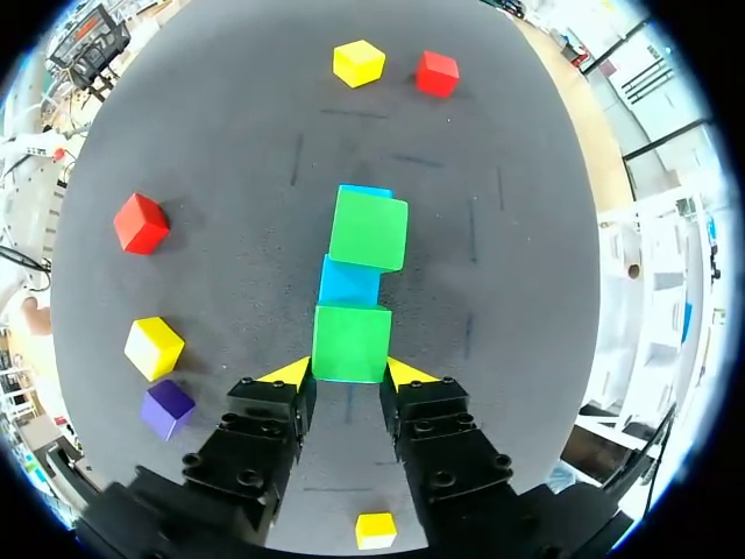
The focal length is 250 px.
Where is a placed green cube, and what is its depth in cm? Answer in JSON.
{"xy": [350, 334], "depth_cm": 9.0}
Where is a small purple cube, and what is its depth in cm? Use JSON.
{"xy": [167, 407], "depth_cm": 10.6}
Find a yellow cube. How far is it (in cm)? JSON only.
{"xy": [357, 61], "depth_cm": 13.5}
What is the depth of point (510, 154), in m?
0.172
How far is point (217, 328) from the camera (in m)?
0.140
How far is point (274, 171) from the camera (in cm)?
15.2
